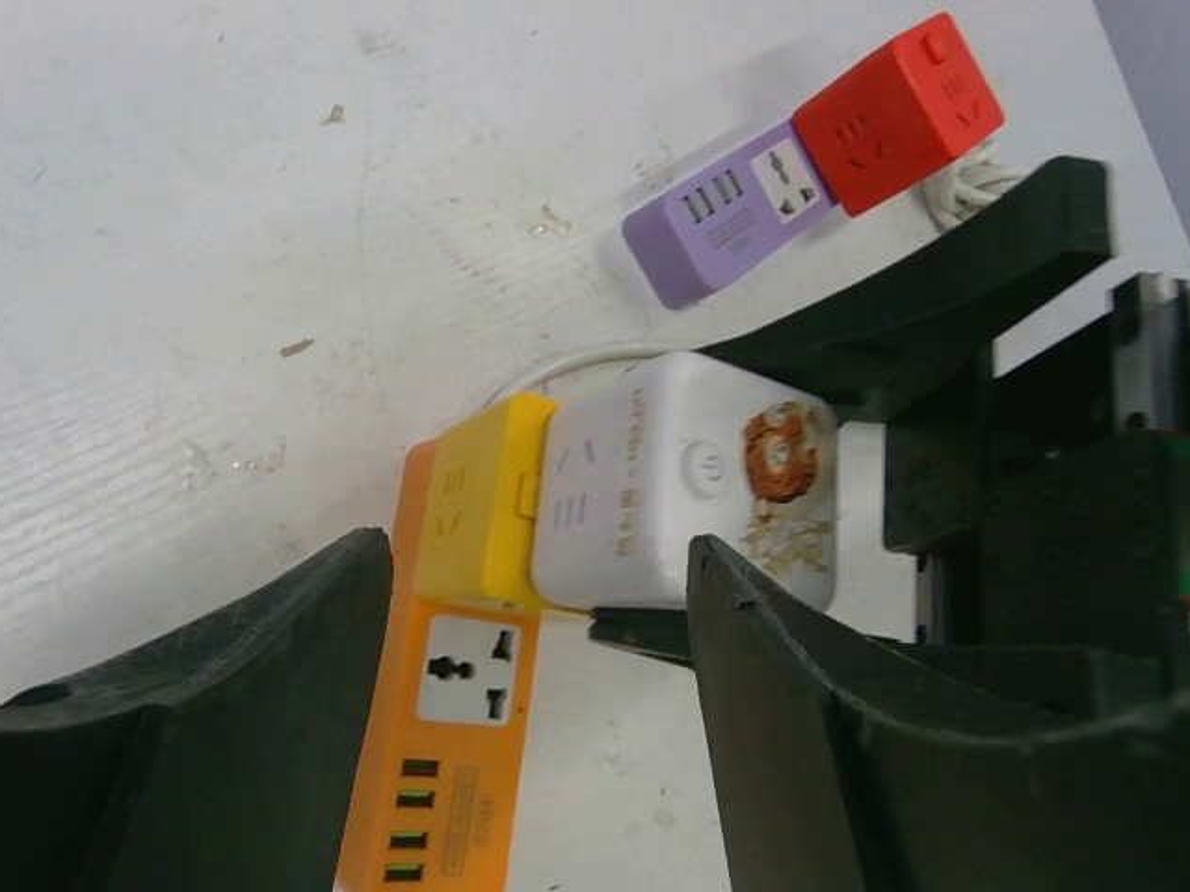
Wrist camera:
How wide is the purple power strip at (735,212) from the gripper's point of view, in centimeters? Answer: ~4.8 cm
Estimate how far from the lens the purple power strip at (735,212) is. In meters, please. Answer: ~0.360 m
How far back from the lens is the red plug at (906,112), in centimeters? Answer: ~34.5 cm
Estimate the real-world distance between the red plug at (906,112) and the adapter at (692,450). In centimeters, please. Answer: ~25.5 cm
